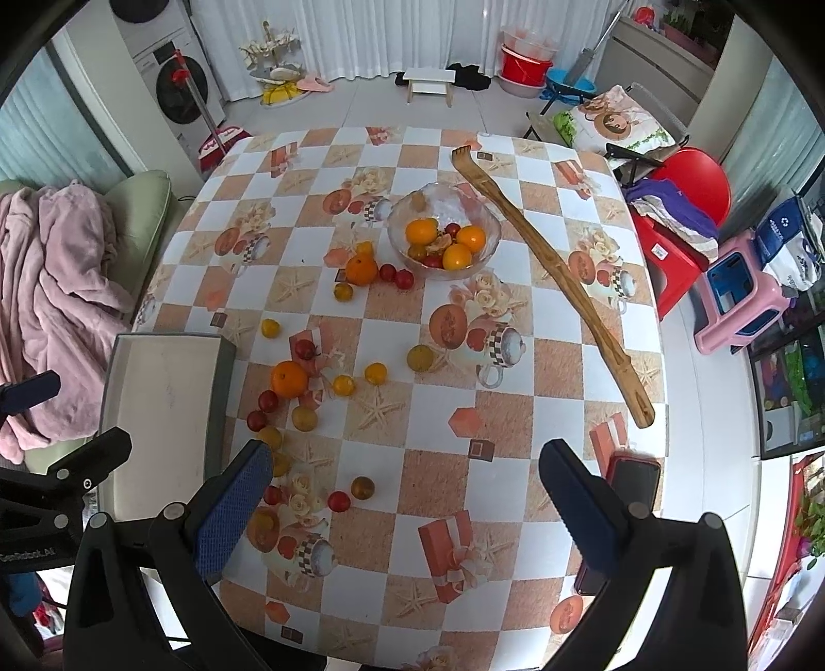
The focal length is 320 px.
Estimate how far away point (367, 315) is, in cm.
34.9
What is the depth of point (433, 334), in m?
0.339
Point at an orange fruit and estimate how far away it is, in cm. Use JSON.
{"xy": [287, 378], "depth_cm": 29.9}
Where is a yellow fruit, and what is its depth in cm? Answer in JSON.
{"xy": [376, 371], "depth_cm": 31.4}
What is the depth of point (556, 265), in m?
0.353
